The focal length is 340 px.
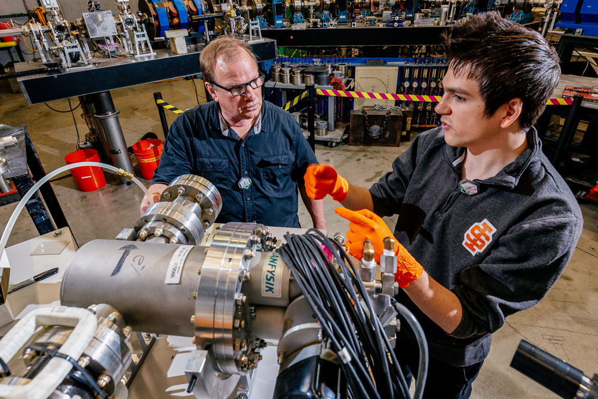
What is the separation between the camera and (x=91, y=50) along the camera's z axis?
423cm

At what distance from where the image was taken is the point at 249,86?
1576 mm

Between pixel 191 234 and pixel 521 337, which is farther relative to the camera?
pixel 521 337

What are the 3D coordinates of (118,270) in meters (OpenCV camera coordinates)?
(-0.39, 0.15, 0.74)

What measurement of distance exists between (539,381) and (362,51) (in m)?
5.36

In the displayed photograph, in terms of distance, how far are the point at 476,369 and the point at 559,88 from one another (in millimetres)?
3263

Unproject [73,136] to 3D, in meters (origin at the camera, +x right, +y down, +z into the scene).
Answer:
(-3.31, -0.94, 4.92)

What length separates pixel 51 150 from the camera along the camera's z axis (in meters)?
4.52

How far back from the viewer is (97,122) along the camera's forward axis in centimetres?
348

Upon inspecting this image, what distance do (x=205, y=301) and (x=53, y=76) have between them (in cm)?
301

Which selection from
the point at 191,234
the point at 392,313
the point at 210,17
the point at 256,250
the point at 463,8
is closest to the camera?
the point at 392,313

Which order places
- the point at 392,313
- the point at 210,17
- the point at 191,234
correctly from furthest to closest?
the point at 210,17
the point at 191,234
the point at 392,313

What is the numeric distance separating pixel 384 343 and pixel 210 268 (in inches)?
14.0

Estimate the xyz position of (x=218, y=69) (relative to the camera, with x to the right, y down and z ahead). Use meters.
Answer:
(-0.38, -0.62, 1.57)

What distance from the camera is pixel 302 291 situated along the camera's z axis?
65 centimetres

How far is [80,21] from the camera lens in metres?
3.10

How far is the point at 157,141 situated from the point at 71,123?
2.59 meters

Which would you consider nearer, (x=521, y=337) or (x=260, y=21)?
(x=521, y=337)

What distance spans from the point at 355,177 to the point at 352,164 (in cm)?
32

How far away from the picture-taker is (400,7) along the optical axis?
4.63m

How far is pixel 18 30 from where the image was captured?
267 centimetres

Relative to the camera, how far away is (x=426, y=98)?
362cm

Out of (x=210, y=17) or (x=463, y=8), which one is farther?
(x=463, y=8)
